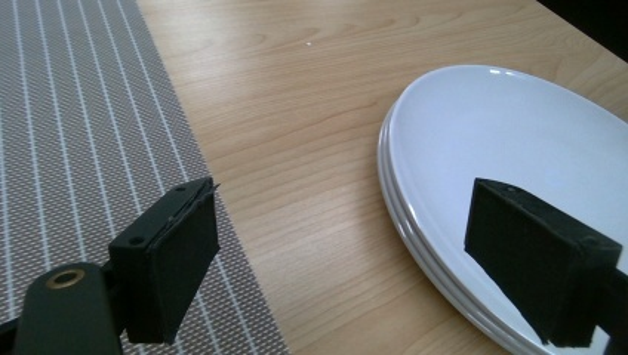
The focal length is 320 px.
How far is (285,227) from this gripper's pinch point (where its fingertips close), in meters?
0.06

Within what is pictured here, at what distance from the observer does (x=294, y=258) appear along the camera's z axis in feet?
0.52

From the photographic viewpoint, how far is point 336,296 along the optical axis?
0.15 metres

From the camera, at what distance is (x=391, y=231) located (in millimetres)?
177

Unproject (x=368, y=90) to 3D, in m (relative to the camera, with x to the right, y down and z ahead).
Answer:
(0.041, -0.065, 0.242)

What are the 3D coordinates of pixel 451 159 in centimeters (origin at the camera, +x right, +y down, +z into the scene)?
(8.6, -1.2, 20.2)

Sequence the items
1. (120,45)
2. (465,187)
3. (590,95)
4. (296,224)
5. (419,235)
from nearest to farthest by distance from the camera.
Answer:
(419,235) → (296,224) → (465,187) → (120,45) → (590,95)

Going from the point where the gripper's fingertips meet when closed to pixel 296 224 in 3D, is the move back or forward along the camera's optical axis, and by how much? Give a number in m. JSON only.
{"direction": "forward", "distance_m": 0.055}

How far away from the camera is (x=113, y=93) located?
7.62 inches

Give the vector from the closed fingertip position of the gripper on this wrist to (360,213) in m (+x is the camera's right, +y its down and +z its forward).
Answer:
(0.016, 0.013, 0.067)

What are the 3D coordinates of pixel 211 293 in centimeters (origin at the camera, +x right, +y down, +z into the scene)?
(-4.5, 5.1, 14.1)

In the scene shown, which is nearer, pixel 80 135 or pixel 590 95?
pixel 80 135

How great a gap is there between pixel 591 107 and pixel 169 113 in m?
0.29

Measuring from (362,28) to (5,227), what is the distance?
28.1cm

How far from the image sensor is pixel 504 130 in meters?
0.23

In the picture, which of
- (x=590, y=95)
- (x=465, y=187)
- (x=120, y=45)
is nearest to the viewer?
(x=465, y=187)

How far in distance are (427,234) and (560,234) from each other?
0.08 m

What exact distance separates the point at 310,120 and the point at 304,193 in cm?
5.7

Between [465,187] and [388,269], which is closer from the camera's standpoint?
[388,269]

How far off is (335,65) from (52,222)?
204 mm

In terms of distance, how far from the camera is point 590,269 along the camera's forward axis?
0.201 ft

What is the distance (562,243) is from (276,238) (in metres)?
0.12

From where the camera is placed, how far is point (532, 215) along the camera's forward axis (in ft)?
0.24

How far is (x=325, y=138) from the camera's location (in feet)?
0.68

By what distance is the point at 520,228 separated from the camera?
0.07m

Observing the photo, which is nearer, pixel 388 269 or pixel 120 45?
pixel 388 269

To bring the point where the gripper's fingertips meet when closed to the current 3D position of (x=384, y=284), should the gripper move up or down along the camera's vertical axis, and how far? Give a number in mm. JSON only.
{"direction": "down", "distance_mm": 46}
